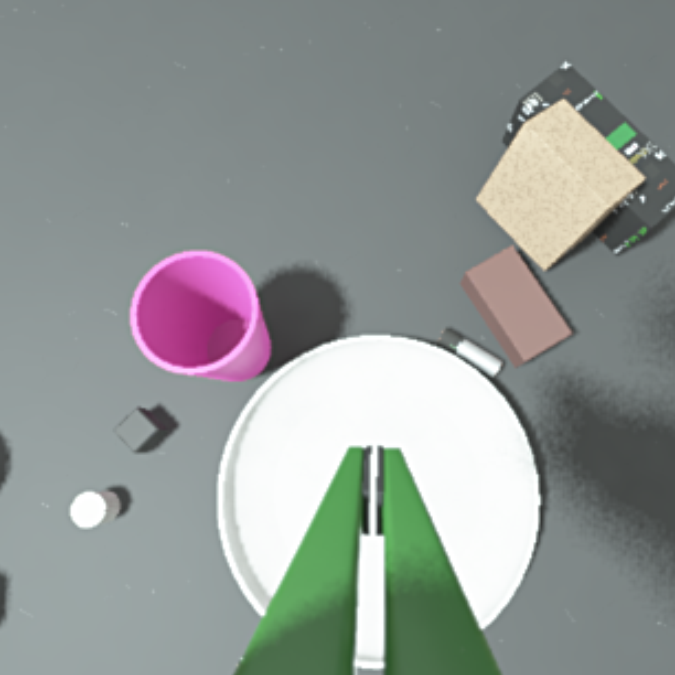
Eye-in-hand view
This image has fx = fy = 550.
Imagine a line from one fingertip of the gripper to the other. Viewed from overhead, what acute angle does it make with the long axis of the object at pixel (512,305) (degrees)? 58°
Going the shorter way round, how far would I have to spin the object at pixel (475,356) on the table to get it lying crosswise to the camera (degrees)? 33°
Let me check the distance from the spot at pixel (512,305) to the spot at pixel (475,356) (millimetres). 47 millimeters
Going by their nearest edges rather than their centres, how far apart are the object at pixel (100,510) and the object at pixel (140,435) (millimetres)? 36 millimeters
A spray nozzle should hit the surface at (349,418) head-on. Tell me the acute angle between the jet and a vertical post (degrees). 0°
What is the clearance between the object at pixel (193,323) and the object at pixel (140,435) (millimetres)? 52 millimeters
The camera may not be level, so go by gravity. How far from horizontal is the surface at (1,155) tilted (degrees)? 0°
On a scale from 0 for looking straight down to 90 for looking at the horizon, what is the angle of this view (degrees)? 13°
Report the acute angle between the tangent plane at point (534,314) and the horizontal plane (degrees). 0°
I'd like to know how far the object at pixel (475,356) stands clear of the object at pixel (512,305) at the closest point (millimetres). 8 millimeters
